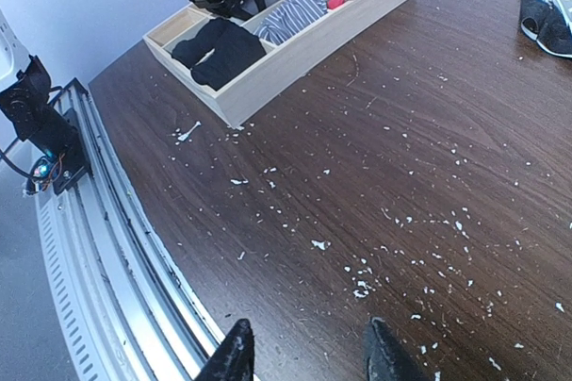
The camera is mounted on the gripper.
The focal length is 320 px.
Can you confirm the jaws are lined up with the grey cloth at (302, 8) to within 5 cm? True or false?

false

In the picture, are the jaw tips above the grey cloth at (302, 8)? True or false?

false

